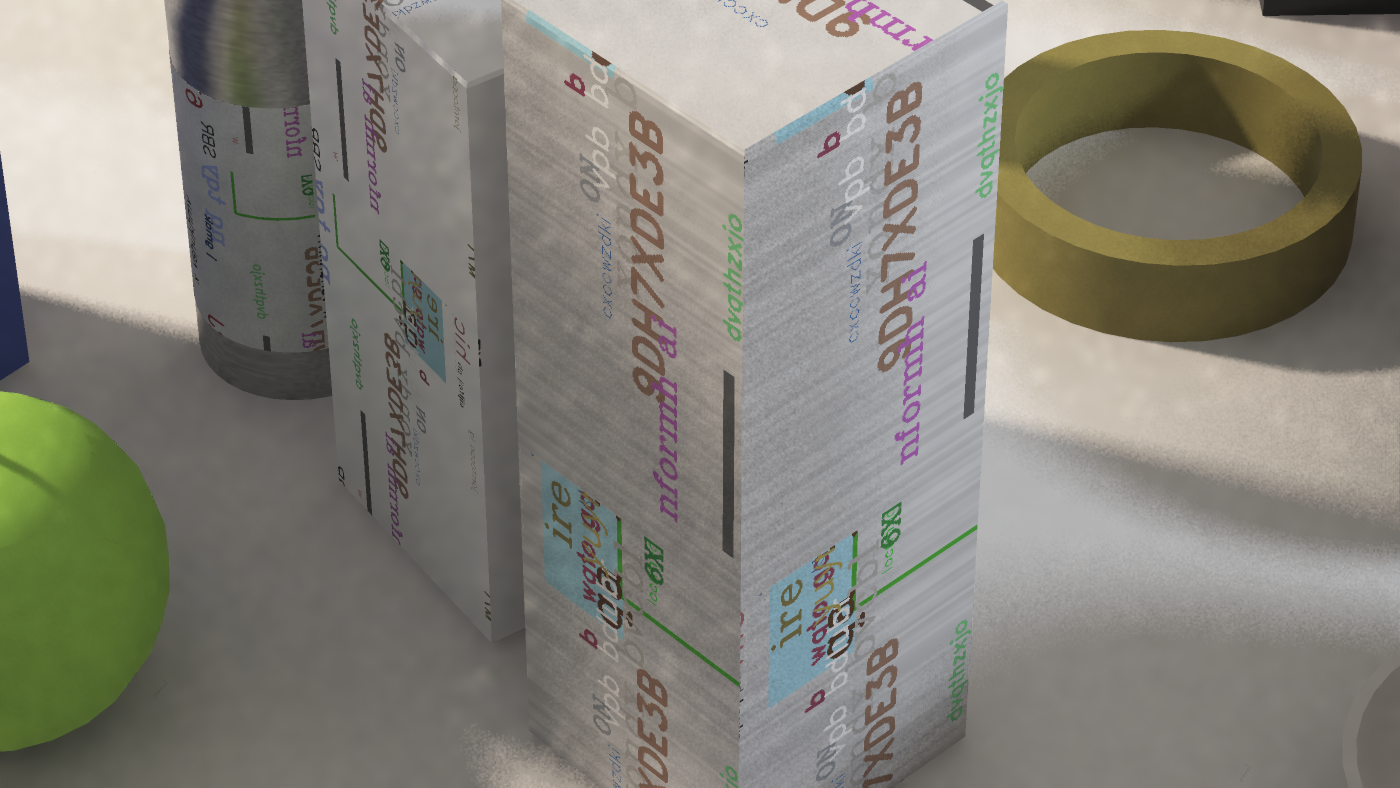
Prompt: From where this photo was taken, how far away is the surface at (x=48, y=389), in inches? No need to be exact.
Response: About 40 inches

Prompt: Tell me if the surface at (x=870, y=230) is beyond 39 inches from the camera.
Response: No

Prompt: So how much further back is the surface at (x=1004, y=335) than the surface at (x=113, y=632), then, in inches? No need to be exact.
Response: About 5 inches

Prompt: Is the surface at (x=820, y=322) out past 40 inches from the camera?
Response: No

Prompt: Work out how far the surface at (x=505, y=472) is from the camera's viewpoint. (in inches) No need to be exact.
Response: About 36 inches

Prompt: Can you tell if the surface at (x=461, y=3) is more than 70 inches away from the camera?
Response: No

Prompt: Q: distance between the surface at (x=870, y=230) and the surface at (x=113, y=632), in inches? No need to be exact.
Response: About 8 inches

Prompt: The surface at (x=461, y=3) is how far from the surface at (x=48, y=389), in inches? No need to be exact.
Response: About 8 inches

